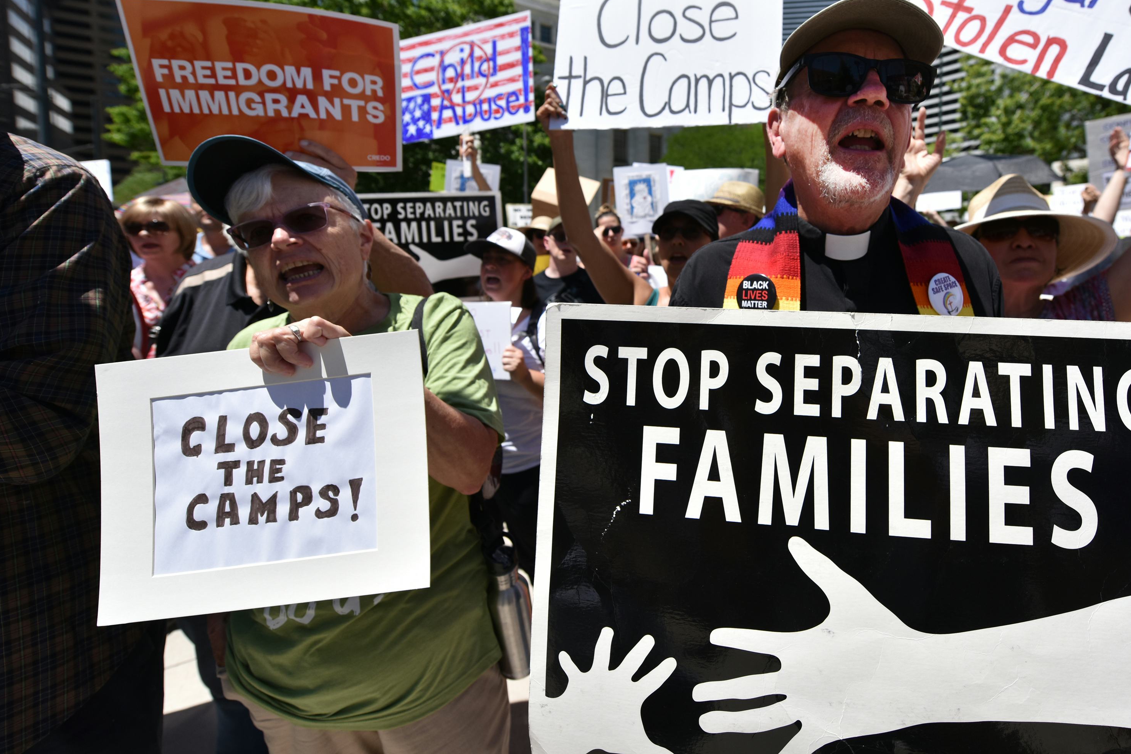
1. Give me the range from the camera to the green t-shirt.
Maybe 94.7 cm.
2. I'd like the distance from the camera to the blue baseball cap at column 243, row 162.
98.3 cm from the camera.
3. How far does the straw sun hat at column 1031, row 203 lie from the point of view of this shot?
144.7 cm, roughly.
4. Tell me the distance from the viewpoint to the water bottle.
Roughly 102.1 cm from the viewpoint.
